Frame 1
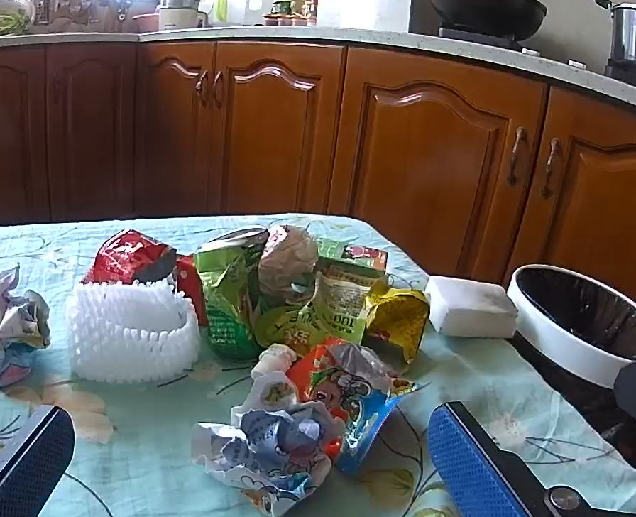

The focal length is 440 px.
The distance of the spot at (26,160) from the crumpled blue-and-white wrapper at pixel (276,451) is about 141.8 centimeters.
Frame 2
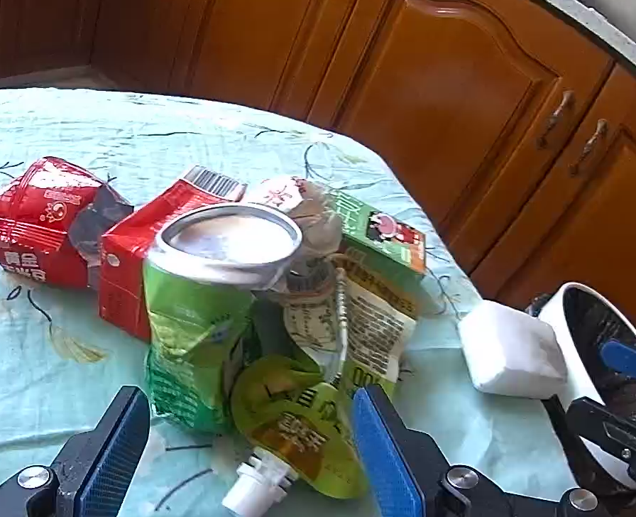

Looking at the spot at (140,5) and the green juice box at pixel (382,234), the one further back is the spot at (140,5).
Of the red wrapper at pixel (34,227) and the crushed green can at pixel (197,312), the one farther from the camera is the red wrapper.
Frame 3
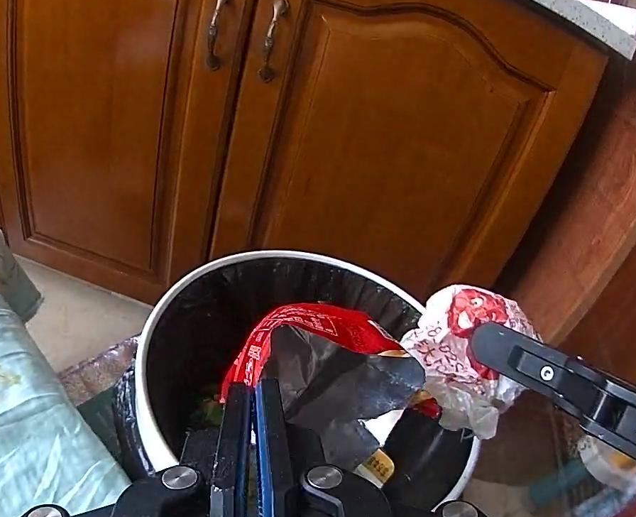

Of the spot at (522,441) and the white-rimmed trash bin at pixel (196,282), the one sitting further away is the spot at (522,441).
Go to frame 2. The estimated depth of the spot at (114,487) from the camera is 7.7 centimeters.
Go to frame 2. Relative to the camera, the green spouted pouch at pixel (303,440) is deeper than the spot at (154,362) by 2.0 centimeters.
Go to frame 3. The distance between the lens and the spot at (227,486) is 7.2 centimeters.
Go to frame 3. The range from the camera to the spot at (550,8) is 37.7 centimeters.
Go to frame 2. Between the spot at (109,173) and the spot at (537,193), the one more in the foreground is the spot at (109,173).
